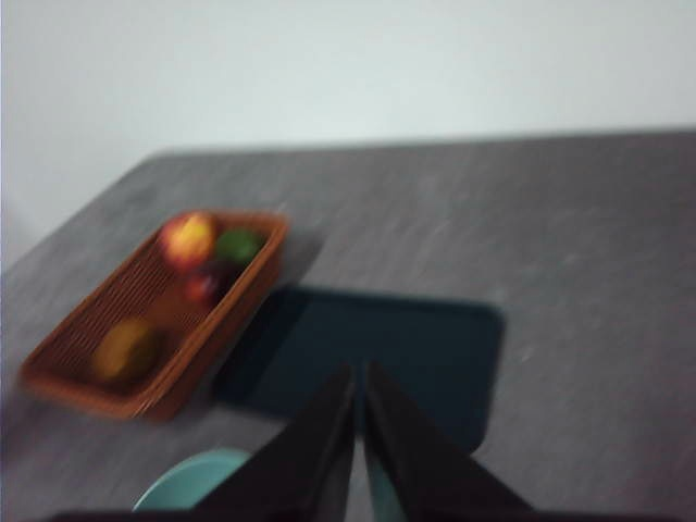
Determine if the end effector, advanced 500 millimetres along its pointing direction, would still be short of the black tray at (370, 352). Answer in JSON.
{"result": false}
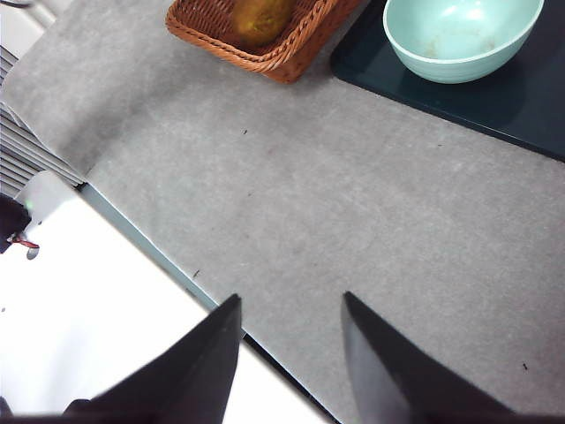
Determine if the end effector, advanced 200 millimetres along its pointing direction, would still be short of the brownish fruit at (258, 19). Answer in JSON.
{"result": true}
